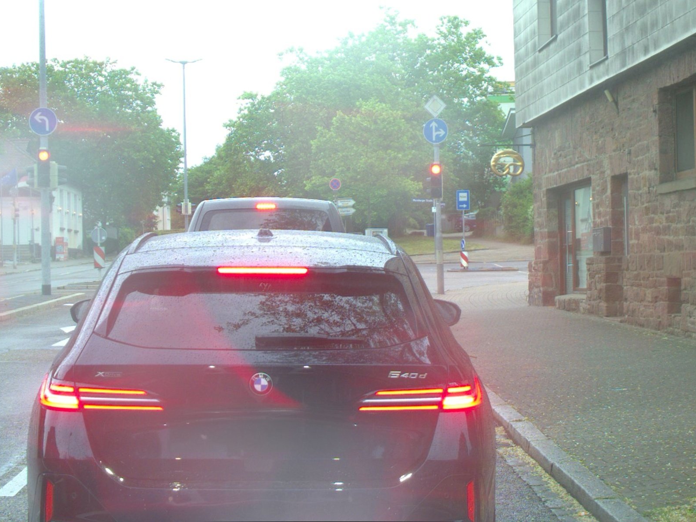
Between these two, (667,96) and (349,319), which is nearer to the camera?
(349,319)

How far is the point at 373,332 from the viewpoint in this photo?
529 cm

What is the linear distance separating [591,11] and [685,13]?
478cm

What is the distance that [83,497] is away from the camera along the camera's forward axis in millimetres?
5264

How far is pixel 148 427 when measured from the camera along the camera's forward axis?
5.27 meters

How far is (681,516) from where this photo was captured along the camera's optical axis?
7498 mm

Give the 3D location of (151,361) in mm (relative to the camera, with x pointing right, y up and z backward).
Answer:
(-705, -357, -5332)

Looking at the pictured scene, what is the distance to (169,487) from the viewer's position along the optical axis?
5.28 meters

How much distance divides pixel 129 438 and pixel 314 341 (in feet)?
2.48

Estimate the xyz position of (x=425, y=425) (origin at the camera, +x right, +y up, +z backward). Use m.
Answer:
(0.28, -0.59, -5.34)

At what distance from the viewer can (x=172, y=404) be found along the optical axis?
5303mm

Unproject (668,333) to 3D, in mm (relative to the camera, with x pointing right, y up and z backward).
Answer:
(4027, -902, -18813)

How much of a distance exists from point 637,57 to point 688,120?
4.00 ft

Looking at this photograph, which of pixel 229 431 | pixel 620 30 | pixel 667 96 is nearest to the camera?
pixel 229 431

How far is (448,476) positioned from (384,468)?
23 cm

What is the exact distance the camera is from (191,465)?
5246 mm

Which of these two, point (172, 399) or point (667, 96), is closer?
point (172, 399)

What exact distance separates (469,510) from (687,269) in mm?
13311

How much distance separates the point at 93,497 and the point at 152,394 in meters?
0.41

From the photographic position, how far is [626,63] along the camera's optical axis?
800 inches

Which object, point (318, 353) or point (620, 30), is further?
point (620, 30)

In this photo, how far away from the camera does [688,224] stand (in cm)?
1844

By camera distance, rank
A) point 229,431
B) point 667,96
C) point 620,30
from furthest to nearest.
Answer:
point 620,30 > point 667,96 > point 229,431
